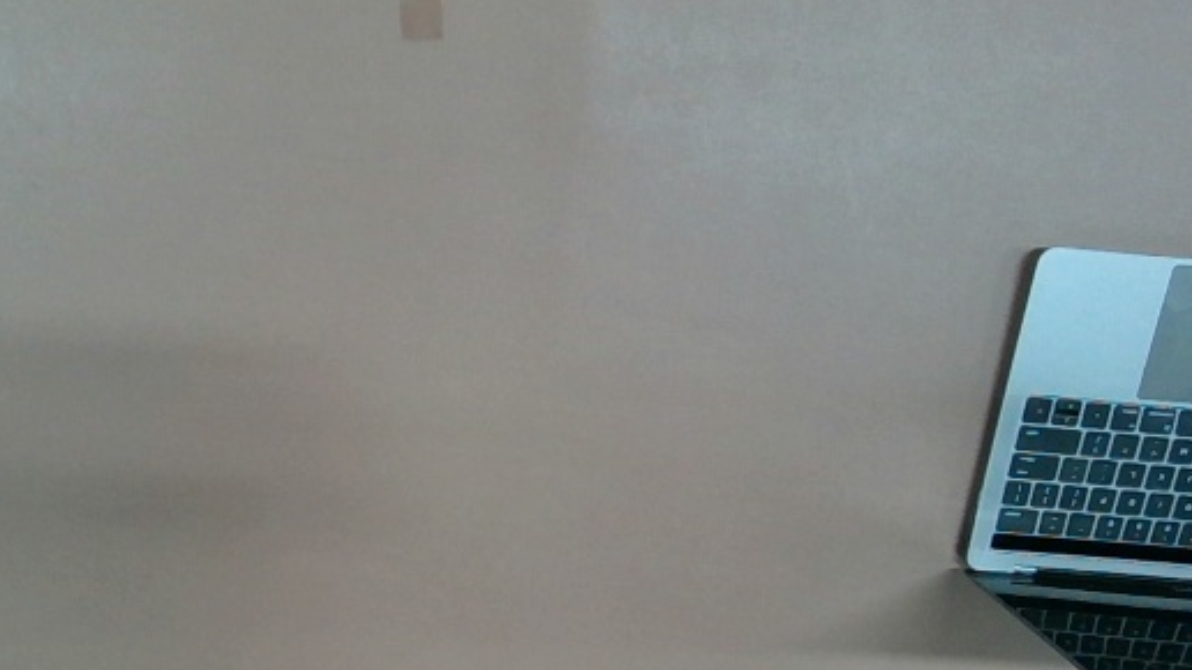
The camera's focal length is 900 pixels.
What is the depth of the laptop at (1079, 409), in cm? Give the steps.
Real size: about 24.6 cm
Edge pixels: (1079, 250), (1079, 666)
Apparent size = 666 - 250 = 416 px
Depth = focal length * real size / apparent size = 900 * 24.6 / 416 = 53.2 cm
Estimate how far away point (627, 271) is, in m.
0.54
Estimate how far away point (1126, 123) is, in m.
0.52
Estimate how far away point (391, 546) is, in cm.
58.9
